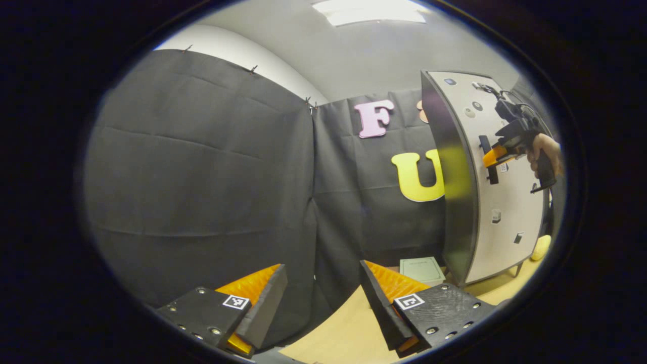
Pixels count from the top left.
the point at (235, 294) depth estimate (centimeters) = 7.5
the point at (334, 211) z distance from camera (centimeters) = 102.4
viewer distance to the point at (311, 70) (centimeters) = 189.3
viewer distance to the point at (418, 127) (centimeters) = 87.7
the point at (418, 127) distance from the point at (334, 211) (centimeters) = 85.1
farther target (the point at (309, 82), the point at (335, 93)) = point at (335, 93)
